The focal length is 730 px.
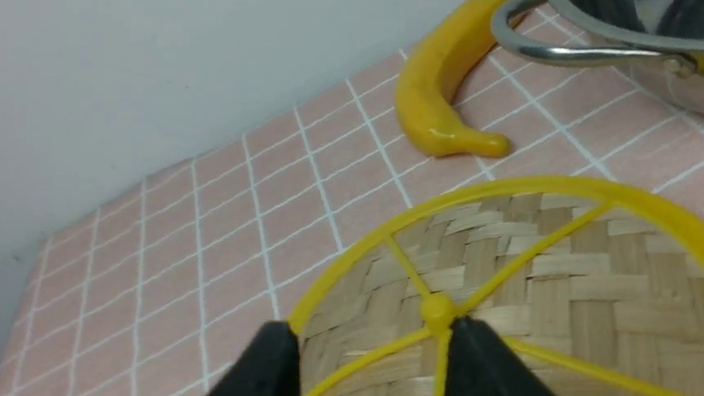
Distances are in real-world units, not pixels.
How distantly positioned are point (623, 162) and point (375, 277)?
0.13 metres

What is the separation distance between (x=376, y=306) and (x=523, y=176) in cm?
10.3

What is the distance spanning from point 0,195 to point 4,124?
0.194 ft

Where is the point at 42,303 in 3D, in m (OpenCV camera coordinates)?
(-0.213, 0.073, 0.511)

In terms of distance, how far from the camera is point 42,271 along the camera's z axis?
0.54 meters

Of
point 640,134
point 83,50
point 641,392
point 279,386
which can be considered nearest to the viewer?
point 279,386

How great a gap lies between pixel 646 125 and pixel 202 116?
0.32 m

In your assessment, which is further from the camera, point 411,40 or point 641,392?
point 411,40

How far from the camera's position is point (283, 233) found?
17.20 inches

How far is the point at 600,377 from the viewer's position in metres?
0.26

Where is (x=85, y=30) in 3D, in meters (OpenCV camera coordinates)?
(-0.181, -0.114, 0.502)

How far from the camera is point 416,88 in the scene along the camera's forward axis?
0.44 metres

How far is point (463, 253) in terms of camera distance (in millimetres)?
336

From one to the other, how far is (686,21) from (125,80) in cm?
36.6

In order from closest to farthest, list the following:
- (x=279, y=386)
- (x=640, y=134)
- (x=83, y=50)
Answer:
(x=279, y=386) → (x=640, y=134) → (x=83, y=50)

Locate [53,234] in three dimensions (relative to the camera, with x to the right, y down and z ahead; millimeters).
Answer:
(-234, 28, 581)

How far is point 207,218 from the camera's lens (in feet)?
1.61

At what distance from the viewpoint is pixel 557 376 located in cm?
26.5

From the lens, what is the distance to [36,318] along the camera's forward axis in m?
0.50

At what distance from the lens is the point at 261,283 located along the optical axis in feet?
1.36

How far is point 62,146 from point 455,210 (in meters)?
0.32

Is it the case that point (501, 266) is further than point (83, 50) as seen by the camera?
No

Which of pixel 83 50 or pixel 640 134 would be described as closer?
pixel 640 134
